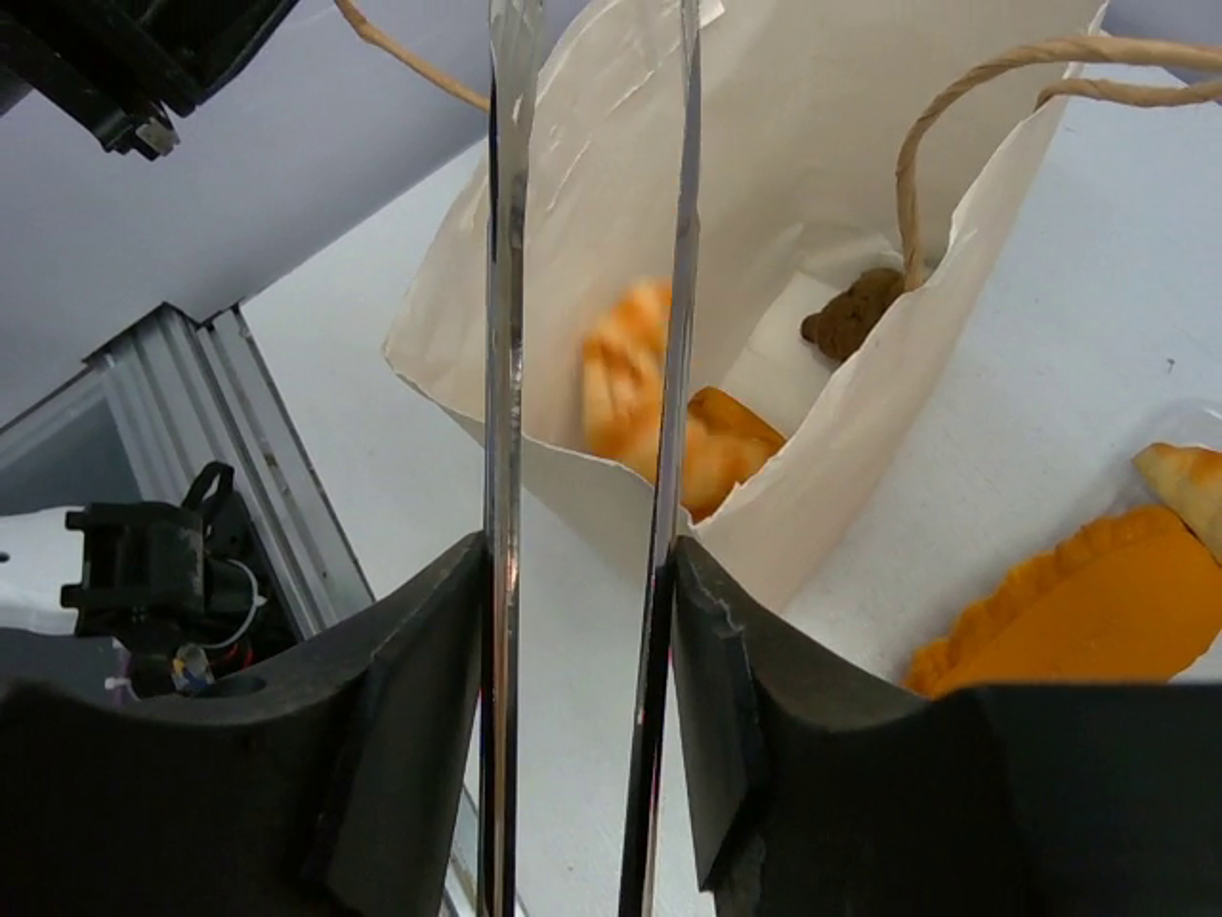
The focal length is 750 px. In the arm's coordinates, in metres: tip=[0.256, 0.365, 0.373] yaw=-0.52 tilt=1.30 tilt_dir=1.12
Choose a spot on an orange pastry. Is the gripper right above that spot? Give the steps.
Orange pastry: pixel (617, 335)
Where the gripper would land: (731, 714)
Gap right in the image ~ -0.033 m
Gap up in the image ~ 0.167 m
Image right, in the arm's axes = (cos(yaw), sin(yaw)) = (cos(-0.52), sin(-0.52)) = (0.868, -0.497)
Image up, in the arm's axes = (-sin(yaw), cos(yaw)) = (0.497, 0.868)
Move = gap right * image right + gap up * image up = -0.033 * (0.868, -0.497) + 0.167 * (0.497, 0.868) = (0.054, 0.161) m
Target = tip + move = (0.256, 0.365) + (0.054, 0.161) = (0.310, 0.526) m
Length of the move = sqrt(0.054**2 + 0.161**2) = 0.170 m
Lined up (within 0.02 m)? 0.170 >= 0.02, so no
